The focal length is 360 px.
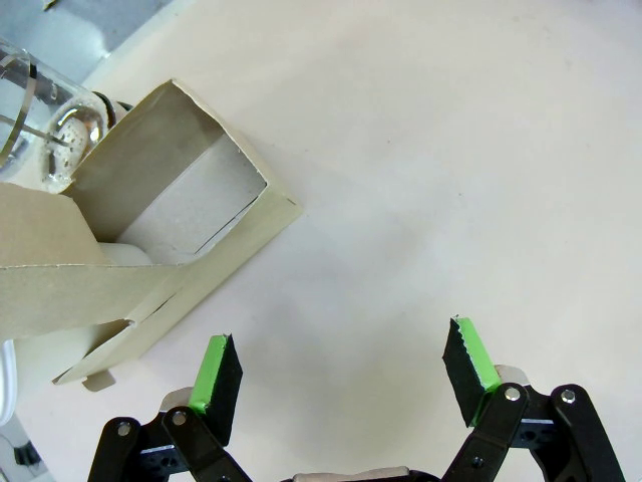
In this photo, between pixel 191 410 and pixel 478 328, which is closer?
pixel 191 410

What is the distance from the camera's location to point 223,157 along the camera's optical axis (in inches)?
10.07

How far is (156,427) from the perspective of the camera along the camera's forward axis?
0.287 ft

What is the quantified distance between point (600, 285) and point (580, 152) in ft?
0.326

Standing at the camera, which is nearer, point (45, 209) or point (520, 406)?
point (520, 406)

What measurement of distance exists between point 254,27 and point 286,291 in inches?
8.42

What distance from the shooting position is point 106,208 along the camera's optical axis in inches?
8.62

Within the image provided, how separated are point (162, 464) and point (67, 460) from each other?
1.088 ft

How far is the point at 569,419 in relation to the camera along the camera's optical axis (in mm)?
71

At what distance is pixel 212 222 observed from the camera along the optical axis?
254 millimetres

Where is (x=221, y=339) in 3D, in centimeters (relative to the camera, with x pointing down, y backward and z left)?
(3.3, -12.1, 3.5)

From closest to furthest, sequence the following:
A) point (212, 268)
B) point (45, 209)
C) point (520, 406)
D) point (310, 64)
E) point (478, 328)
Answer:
1. point (520, 406)
2. point (45, 209)
3. point (212, 268)
4. point (478, 328)
5. point (310, 64)

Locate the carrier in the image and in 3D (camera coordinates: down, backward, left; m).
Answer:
[172,215], at (-0.023, -0.260, 0.113)

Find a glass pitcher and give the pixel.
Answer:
(40, 111)

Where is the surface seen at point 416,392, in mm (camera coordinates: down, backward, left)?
(98, -225, -64)

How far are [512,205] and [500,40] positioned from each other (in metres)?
0.134

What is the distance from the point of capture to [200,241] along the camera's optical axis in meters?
0.255

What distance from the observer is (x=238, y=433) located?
24.2 cm

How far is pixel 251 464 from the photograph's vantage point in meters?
0.239
